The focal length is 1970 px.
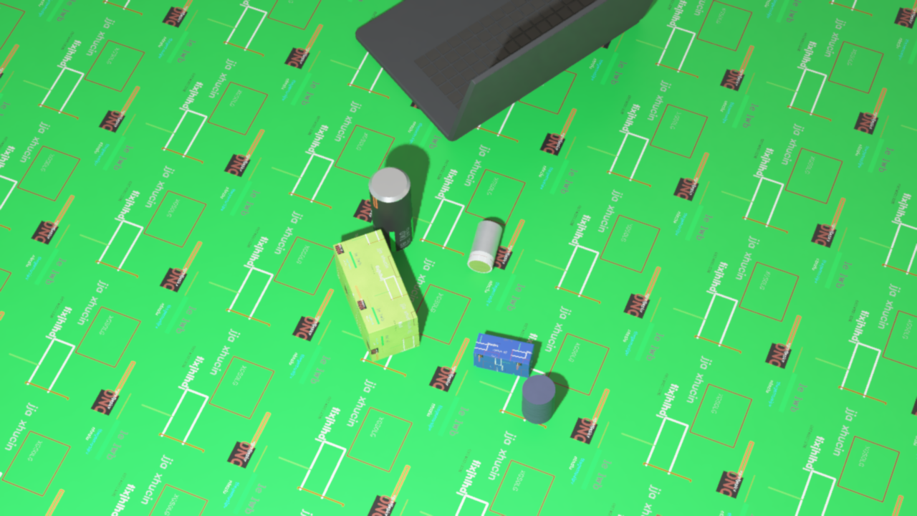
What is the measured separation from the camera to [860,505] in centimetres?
241.8

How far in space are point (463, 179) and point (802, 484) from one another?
0.614 meters

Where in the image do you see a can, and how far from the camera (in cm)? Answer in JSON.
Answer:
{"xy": [392, 207], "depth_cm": 250.7}

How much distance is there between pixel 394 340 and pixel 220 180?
362mm

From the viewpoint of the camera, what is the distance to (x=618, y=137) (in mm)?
2693

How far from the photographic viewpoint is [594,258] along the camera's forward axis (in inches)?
102.32

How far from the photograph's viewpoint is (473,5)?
9.169ft

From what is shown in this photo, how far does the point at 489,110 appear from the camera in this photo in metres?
2.670

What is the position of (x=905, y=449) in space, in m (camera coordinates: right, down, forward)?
(0.557, 0.239, 2.454)

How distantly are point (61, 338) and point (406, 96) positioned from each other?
0.579 metres

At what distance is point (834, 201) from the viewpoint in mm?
2636

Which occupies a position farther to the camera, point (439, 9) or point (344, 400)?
point (439, 9)

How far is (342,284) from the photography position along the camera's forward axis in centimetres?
256.9

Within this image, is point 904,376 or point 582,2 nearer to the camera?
point 904,376

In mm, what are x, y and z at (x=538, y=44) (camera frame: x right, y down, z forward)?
(102, -273, 2517)

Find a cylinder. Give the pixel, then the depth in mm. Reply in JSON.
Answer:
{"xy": [538, 399], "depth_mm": 2434}

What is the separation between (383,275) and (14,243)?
514mm

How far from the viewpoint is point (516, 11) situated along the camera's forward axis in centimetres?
278.6
